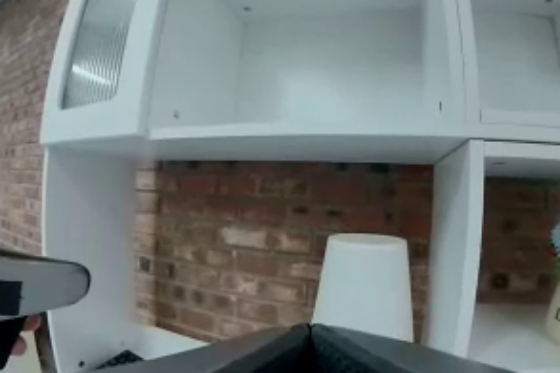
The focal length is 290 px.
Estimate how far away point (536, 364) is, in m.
0.248
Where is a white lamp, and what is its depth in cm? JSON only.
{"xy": [364, 280], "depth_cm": 35.1}
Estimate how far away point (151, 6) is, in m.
0.359
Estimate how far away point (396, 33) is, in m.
0.524
